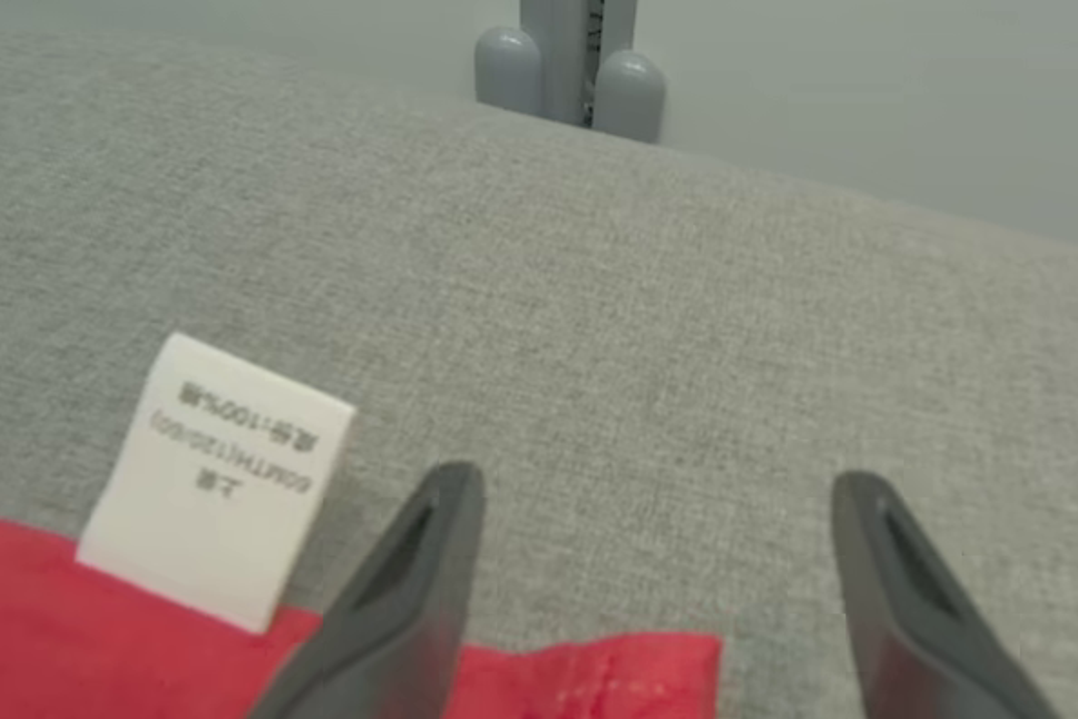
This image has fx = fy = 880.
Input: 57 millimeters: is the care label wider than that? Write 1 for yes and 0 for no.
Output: 0
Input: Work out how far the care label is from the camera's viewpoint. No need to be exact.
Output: 108 millimeters
